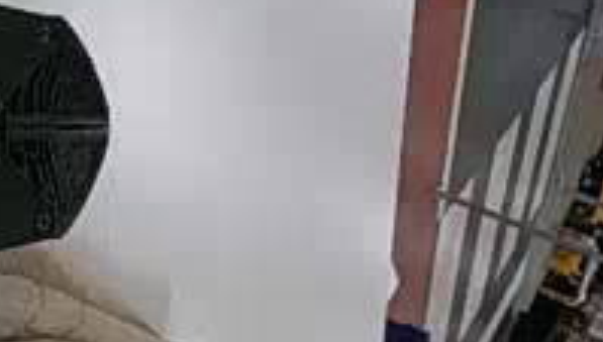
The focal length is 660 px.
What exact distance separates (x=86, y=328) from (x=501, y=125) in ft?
14.61

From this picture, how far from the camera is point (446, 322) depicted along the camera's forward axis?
5.07 m

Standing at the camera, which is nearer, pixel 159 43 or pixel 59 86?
pixel 59 86

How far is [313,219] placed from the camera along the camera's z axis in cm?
59.1

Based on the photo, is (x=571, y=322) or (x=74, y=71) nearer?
(x=74, y=71)

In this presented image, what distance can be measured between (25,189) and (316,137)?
1.252 feet

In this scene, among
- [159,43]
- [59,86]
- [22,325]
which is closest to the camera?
[59,86]

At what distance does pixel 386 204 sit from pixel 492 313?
633.5 centimetres

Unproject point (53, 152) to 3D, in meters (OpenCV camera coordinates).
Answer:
(-0.066, -0.005, 0.178)

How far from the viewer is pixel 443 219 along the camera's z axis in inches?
160.95

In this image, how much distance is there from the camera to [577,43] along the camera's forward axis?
580.7 centimetres

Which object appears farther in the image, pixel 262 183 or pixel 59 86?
pixel 262 183

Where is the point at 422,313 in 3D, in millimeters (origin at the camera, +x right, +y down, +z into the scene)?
(819, 953, 4457)

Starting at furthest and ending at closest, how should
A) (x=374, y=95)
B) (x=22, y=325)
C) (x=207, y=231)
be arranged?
(x=374, y=95) > (x=207, y=231) > (x=22, y=325)

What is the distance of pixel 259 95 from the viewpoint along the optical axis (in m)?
0.45

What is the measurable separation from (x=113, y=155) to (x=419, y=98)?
114.99 inches

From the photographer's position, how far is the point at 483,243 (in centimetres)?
522.5

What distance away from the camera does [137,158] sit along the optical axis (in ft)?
1.22

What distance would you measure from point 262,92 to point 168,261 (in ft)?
0.42

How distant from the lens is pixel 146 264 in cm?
41.5

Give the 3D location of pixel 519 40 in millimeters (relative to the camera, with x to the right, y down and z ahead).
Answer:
(1439, -860, 4221)

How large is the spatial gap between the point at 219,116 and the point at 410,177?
3.06m

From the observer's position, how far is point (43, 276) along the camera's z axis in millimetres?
338
